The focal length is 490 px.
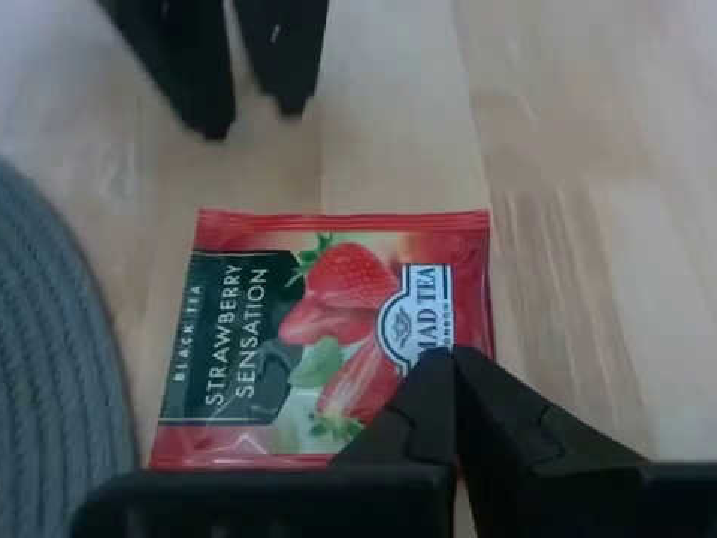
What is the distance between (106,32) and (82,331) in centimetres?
10.1

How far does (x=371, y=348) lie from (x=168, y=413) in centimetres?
4.4

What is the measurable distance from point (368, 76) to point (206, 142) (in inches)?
1.89

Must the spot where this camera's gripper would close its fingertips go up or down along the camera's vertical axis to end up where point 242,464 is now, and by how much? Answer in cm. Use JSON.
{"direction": "down", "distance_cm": 1.8}

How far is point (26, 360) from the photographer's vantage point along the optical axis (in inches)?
4.51

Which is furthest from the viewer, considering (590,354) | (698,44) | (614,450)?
(698,44)

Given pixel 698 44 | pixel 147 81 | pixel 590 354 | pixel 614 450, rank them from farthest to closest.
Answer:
1. pixel 147 81
2. pixel 698 44
3. pixel 590 354
4. pixel 614 450

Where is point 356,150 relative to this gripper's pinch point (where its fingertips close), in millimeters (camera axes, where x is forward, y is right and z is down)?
(19, -20, -51)

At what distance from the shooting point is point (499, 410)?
0.071 m

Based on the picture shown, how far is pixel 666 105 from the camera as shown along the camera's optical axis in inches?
4.64

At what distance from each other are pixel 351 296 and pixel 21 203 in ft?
0.303

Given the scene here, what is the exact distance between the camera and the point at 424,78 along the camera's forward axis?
0.134 meters

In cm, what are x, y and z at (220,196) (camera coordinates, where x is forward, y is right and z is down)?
(12.7, -3.5, -1.9)

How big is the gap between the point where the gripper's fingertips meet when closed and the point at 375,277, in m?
0.024

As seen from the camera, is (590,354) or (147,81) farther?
(147,81)

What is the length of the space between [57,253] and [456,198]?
0.326 feet

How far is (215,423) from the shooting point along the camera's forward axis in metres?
0.101

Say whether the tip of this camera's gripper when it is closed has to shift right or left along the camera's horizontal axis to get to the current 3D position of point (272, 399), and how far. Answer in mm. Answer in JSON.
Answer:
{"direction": "left", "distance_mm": 38}

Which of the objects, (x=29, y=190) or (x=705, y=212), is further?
(x=29, y=190)

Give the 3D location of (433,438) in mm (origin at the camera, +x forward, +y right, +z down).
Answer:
(63, 10, 23)

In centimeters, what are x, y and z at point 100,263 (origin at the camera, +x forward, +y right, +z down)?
(12.4, -6.3, -0.1)

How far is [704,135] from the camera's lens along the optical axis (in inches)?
4.45

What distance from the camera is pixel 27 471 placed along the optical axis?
4.09 inches

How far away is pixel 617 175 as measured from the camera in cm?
11.2

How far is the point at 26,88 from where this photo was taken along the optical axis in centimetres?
15.3

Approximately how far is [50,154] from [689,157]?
0.553 ft

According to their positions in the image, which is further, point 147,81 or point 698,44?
point 147,81
